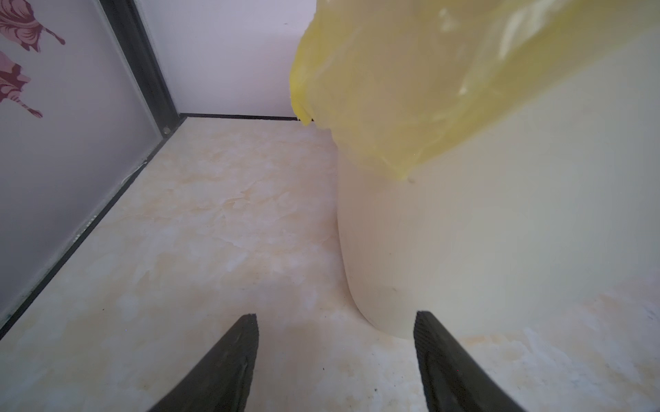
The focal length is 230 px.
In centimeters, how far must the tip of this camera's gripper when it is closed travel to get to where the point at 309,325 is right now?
11.3

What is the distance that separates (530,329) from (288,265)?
8.94 inches

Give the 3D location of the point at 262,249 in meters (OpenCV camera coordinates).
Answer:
(-0.074, 0.052, 0.243)

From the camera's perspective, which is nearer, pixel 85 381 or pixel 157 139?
pixel 85 381

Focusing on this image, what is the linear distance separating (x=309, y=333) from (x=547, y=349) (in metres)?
0.20

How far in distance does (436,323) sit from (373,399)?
0.12 meters

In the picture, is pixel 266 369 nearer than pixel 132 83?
Yes

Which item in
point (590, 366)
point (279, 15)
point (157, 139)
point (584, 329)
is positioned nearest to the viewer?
point (590, 366)

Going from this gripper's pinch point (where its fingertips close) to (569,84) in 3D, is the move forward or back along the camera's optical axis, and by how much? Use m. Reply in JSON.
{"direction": "back", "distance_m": 0.044}

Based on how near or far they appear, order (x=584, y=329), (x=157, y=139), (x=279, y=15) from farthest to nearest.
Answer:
1. (x=157, y=139)
2. (x=279, y=15)
3. (x=584, y=329)

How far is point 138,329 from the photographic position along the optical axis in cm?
18.3

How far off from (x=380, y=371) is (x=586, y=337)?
192 mm

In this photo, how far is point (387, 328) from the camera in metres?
0.18

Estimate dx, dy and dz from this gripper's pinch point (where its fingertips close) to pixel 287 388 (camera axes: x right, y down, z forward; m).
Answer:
(-0.031, 0.077, 0.070)

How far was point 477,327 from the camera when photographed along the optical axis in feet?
0.59

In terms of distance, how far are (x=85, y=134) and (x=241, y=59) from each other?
9.42 inches

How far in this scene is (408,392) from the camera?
0.17 m

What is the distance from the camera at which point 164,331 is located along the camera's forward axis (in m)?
0.18

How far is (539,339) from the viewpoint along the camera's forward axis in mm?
201

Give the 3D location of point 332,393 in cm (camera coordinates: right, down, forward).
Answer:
(0.0, 13.1, 16.4)

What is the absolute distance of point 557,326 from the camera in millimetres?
209

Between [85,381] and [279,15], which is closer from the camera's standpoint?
[85,381]

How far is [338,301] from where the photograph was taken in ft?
0.69

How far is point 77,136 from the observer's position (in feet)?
0.97

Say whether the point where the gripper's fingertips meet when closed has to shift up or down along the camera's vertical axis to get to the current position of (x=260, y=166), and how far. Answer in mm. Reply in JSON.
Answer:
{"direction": "up", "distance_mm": 93}

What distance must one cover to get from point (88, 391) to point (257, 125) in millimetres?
364

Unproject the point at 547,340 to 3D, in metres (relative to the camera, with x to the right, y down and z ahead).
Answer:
(0.186, 0.117, 0.200)
